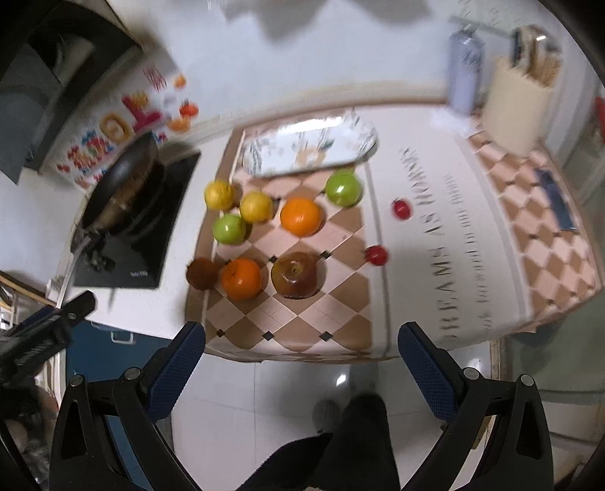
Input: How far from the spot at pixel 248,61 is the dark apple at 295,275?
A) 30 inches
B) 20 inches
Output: B)
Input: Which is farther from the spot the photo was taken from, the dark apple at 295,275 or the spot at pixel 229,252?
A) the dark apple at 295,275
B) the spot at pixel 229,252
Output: B)
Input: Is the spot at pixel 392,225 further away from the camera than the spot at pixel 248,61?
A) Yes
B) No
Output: B)
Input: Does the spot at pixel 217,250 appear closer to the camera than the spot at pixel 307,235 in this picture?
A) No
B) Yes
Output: A)
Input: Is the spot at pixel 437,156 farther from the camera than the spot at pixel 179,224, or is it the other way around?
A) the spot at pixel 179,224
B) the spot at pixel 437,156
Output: A)
